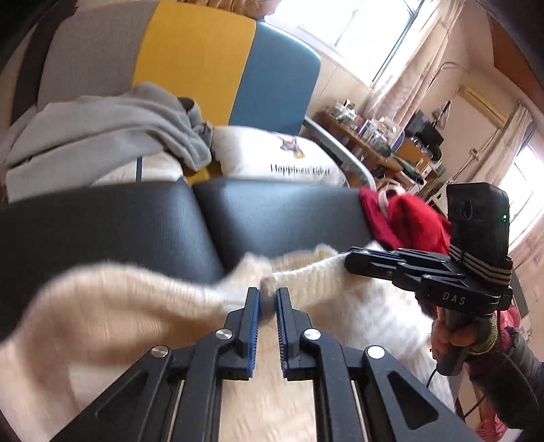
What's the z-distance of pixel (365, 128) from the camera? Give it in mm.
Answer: 1120 mm
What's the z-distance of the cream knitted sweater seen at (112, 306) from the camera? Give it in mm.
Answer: 105 mm
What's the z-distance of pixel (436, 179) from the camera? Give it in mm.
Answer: 2059 mm
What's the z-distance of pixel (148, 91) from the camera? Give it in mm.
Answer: 425 mm
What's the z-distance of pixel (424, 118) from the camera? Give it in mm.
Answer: 1570 mm
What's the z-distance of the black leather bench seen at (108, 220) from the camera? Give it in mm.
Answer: 182 mm
